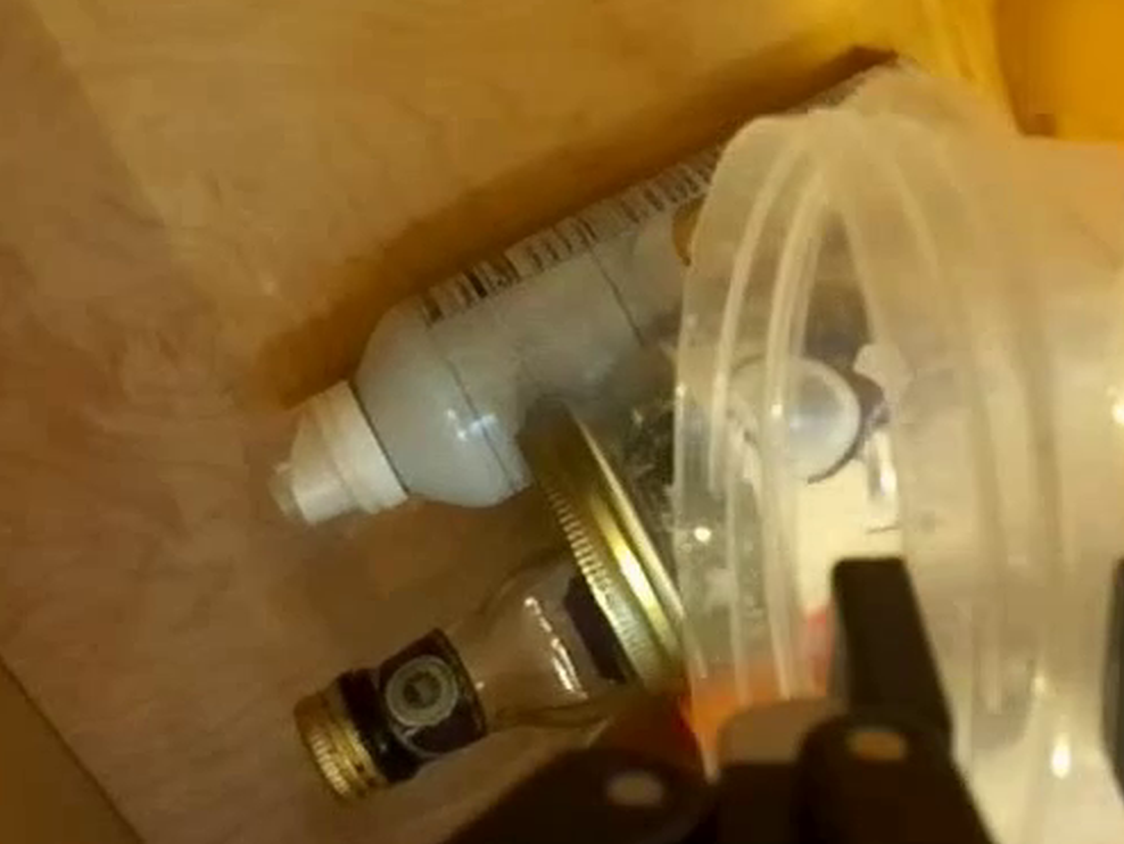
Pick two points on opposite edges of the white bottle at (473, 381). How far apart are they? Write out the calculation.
Physical size ≈ 11.7 cm
Edge pixels: (351, 513), (670, 169)
Size in the image = √((670 − 351)² + (513 − 169)²) = 469 px
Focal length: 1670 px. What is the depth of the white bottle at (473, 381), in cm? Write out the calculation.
Distance from the camera = focal length × physical size / size in the image = 1670 × 11.7 / 469 = 41.7 cm
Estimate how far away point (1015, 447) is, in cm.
18.0
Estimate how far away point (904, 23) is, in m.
0.427
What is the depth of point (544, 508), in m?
0.481
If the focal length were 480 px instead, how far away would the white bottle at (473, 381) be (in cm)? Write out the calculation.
Distance from the camera = focal length × physical size / size in the image = 480 × 11.7 / 469 = 12.0 cm
